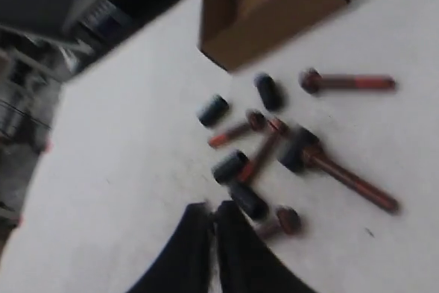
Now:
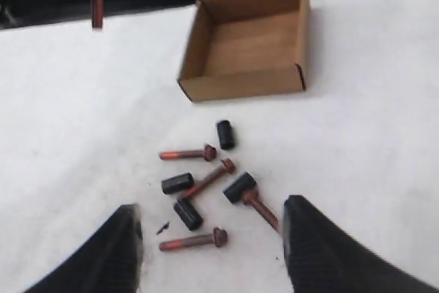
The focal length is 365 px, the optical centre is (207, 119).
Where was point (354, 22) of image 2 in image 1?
out of view
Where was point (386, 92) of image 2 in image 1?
out of view
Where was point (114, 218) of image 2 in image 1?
on the gripper
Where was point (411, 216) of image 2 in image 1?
out of view
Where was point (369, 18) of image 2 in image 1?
out of view
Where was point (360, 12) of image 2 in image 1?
out of view
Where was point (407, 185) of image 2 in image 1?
out of view
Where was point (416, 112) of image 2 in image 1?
out of view
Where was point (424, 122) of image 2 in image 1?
out of view
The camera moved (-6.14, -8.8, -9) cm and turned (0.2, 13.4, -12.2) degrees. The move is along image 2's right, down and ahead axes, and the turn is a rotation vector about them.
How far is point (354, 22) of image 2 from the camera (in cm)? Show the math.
In image 1: out of view, so can't triangulate
Estimated depth: about 45.9 cm
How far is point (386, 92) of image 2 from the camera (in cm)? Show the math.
In image 1: out of view, so can't triangulate
Estimated depth: about 39.1 cm
